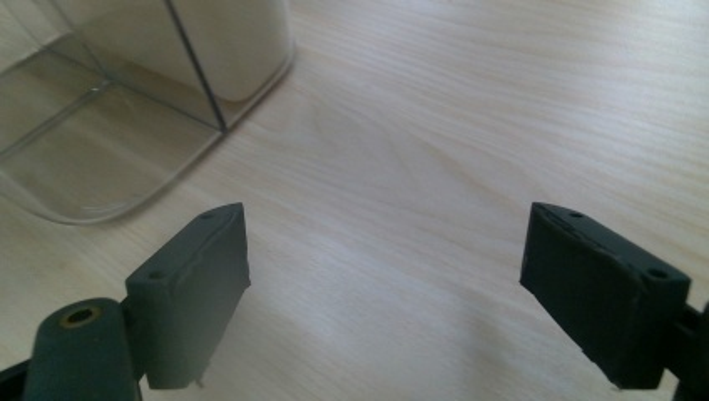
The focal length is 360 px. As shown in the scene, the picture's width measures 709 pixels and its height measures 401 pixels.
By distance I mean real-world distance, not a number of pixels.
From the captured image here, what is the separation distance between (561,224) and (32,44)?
0.297 m

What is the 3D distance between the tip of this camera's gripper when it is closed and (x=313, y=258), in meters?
0.038

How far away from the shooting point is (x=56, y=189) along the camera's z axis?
0.160m

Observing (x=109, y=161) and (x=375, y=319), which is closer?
(x=375, y=319)

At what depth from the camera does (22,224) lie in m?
0.150

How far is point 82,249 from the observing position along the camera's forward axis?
14.3cm

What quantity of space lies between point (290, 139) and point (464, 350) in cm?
11.4

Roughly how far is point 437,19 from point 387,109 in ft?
0.278

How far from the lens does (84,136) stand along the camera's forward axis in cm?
17.8

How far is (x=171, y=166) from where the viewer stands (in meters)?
0.164

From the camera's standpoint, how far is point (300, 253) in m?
0.138

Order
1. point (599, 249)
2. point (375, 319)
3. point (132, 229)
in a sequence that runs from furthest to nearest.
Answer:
point (132, 229) → point (375, 319) → point (599, 249)

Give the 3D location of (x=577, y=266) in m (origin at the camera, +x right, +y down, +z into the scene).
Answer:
(0.047, 0.014, 0.076)

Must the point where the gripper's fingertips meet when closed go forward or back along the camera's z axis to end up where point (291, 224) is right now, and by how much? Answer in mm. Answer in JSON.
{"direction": "forward", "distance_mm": 33}

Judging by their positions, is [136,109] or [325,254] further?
[136,109]

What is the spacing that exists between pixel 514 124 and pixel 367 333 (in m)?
0.118

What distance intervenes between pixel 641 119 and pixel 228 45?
0.628 ft

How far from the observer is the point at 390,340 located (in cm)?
12.0

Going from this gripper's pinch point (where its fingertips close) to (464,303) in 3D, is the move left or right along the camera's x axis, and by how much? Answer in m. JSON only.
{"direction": "right", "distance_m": 0.029}

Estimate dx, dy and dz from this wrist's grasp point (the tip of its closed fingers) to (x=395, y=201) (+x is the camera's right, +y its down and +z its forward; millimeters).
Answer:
(8, -6, 37)

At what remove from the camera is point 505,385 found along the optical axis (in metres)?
0.111

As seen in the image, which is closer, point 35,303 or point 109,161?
point 35,303

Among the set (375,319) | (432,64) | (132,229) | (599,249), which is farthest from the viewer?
(432,64)

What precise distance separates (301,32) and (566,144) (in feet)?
0.518

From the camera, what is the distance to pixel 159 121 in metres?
0.181

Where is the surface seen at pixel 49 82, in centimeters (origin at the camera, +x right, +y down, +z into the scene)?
(-17.0, -6.5, 20.1)

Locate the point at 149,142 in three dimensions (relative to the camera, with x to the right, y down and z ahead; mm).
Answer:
(-98, -27, 173)
